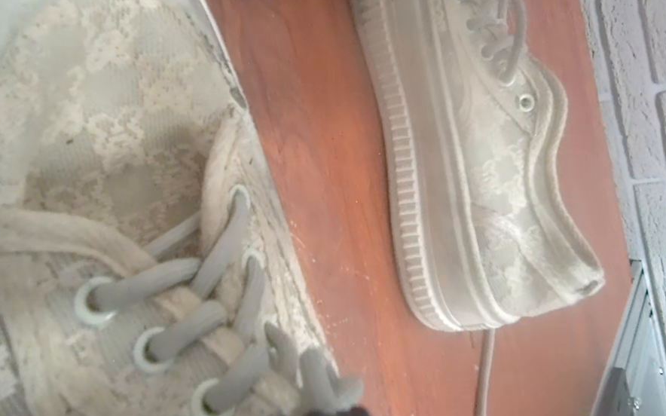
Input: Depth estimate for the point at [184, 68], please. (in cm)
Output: ~12.3 cm
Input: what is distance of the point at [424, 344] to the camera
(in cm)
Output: ~28.2 cm
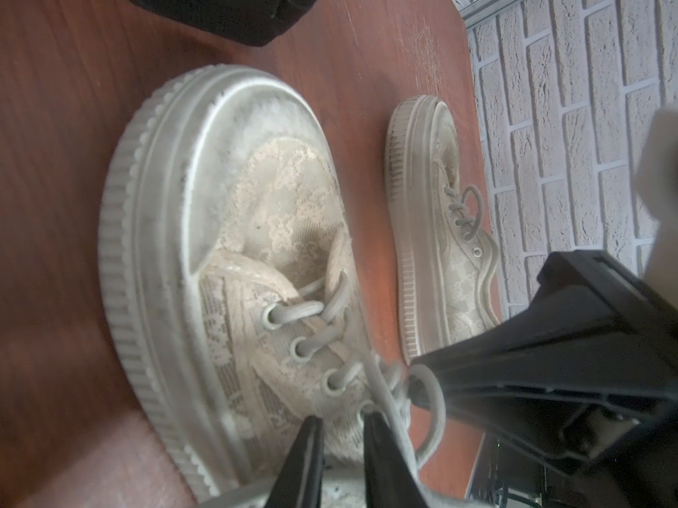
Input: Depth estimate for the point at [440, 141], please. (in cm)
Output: ~25.3 cm
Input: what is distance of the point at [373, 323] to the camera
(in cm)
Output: ~22.7 cm
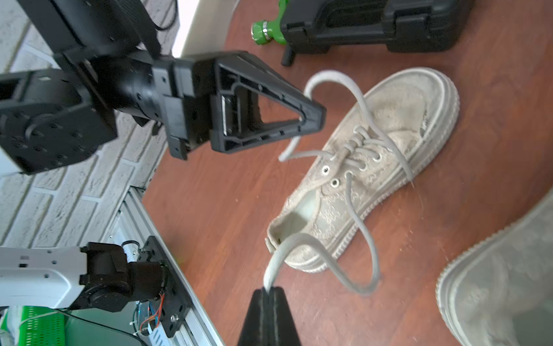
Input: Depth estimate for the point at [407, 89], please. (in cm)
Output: ~22.8 cm
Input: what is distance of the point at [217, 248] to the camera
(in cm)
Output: ~37.4 cm
